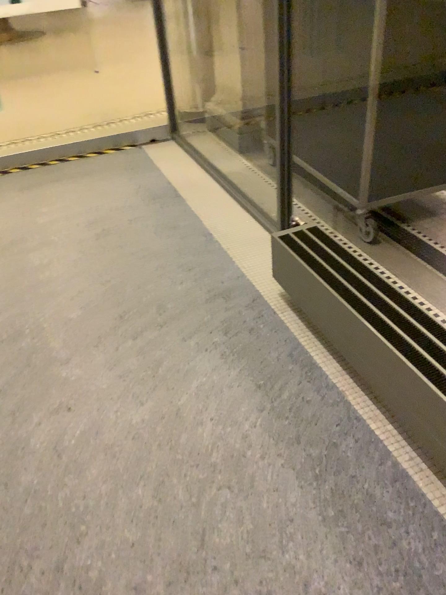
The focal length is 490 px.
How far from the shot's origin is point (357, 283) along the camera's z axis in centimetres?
161

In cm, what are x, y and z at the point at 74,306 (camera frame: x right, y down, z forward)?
(-65, 7, 216)

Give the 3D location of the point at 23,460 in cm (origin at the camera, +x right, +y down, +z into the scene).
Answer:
(-62, 52, 153)

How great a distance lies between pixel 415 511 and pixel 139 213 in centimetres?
214

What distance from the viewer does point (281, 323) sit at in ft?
6.38

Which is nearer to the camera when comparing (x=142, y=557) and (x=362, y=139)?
(x=142, y=557)

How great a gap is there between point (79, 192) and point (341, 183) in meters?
1.71

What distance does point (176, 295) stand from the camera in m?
2.17

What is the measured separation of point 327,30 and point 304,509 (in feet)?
6.56

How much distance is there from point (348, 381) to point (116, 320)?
38.3 inches

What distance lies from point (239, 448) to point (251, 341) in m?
0.49

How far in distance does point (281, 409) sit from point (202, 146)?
104 inches

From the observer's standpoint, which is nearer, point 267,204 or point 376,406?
point 376,406

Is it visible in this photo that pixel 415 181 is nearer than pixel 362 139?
No

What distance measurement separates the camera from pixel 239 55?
338 centimetres

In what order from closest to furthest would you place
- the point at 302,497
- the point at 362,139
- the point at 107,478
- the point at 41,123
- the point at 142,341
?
1. the point at 302,497
2. the point at 107,478
3. the point at 142,341
4. the point at 362,139
5. the point at 41,123

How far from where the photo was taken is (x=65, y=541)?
51.1 inches

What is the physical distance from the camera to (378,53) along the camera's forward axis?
6.52 feet

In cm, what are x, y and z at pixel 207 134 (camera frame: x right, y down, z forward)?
(-12, -127, 400)

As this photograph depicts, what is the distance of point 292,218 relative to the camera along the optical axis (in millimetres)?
2551

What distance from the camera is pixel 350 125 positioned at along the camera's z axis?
7.42 feet

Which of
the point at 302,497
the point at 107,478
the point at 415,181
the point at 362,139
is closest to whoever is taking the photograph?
the point at 302,497

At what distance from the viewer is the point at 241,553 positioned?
4.03 feet
